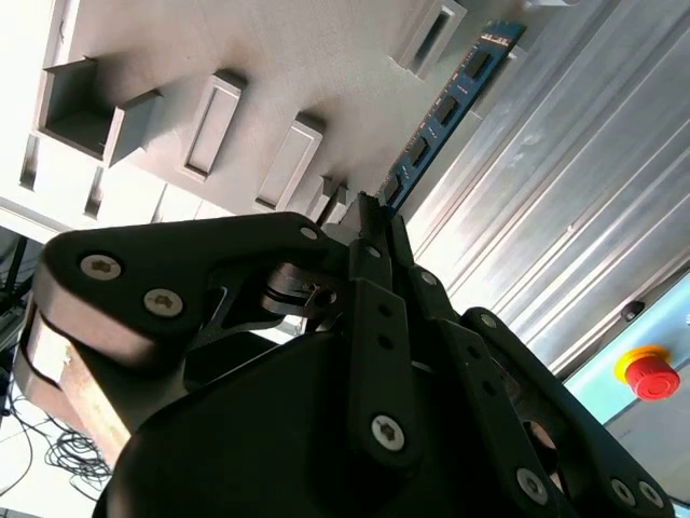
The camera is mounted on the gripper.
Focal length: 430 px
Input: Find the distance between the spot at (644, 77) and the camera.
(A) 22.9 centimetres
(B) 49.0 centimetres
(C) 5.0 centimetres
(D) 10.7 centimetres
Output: (A)
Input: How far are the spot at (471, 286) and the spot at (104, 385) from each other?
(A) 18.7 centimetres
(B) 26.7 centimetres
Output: (B)
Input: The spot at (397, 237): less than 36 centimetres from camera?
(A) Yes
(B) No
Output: (A)
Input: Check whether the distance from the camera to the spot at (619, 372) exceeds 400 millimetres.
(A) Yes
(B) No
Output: (B)
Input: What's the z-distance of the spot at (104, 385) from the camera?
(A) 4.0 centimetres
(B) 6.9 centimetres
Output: (B)
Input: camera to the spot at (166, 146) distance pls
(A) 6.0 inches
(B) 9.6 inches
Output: (B)
